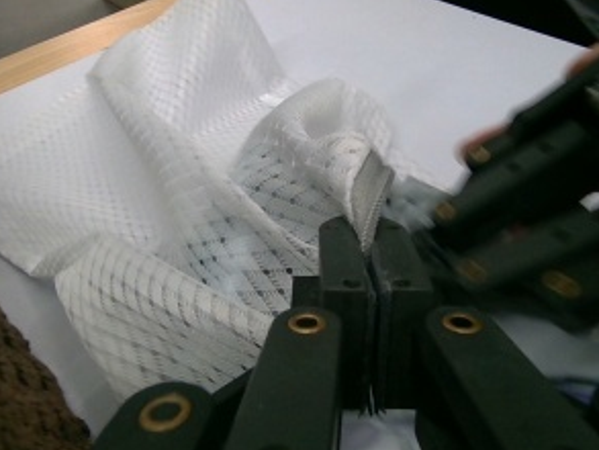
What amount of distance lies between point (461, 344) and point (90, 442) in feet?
0.57

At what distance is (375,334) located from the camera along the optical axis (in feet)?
0.26

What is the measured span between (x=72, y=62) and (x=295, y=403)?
0.41 metres

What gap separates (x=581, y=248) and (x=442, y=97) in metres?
0.25

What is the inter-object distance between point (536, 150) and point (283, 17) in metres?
0.35

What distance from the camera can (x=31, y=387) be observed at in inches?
7.02

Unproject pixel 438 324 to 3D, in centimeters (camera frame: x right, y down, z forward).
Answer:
(2.1, 1.5, 6.7)

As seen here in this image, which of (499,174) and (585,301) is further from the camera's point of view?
(499,174)

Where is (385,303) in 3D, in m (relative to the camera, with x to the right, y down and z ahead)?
(0.015, 0.014, 0.076)

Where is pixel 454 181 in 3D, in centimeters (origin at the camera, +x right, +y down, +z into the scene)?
(9.6, -2.7, 27.1)

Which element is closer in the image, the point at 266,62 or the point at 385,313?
the point at 385,313

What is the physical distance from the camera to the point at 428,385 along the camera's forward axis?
0.07m

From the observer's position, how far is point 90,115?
1.058ft

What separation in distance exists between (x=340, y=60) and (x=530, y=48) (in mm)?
161

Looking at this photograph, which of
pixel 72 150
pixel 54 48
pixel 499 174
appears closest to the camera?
pixel 499 174

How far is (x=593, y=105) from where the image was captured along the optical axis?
0.12 meters

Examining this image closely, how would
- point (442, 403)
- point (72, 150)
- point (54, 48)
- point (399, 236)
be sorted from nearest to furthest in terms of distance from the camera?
point (442, 403) < point (399, 236) < point (72, 150) < point (54, 48)

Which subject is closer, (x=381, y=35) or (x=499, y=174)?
(x=499, y=174)

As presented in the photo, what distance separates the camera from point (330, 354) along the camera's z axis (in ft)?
0.20

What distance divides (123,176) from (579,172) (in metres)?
0.24

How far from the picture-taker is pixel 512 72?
34.5cm

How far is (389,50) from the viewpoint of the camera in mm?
376

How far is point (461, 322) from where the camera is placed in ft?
0.23
